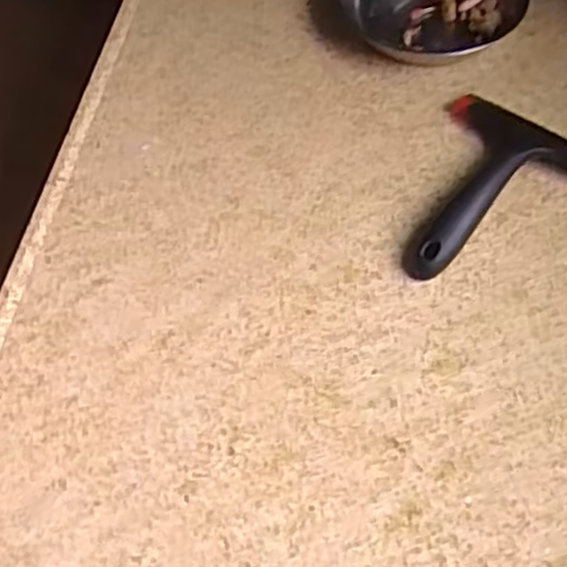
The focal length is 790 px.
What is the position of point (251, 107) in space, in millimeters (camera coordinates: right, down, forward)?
(-26, -142, 634)

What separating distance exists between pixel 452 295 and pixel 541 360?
0.071 m

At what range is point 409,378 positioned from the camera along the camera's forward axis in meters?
0.498

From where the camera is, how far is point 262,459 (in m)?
0.478

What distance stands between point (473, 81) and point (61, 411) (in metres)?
0.399

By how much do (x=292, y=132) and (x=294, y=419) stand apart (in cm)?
24.0

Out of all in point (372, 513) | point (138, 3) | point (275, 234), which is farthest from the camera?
point (138, 3)

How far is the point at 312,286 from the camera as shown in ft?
1.767

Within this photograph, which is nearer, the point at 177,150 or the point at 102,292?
the point at 102,292

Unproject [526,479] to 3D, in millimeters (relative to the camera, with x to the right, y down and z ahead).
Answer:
(140, 113, 459)

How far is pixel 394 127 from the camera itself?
61.2 centimetres

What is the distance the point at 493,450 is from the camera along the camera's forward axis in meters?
0.469

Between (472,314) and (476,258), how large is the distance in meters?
0.046

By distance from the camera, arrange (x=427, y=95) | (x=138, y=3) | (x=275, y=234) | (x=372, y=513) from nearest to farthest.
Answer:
(x=372, y=513)
(x=275, y=234)
(x=427, y=95)
(x=138, y=3)

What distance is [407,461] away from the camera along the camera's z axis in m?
0.470

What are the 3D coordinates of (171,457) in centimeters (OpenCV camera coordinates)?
(-6.7, 10.4, 48.3)

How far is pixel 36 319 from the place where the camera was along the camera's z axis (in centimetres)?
54.6

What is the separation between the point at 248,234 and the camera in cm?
56.9

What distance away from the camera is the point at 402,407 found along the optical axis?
48.9 cm

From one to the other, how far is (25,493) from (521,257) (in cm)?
35.2

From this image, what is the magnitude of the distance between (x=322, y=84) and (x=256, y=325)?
0.763 ft

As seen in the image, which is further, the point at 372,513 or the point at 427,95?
the point at 427,95

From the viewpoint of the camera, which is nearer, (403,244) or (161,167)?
(403,244)
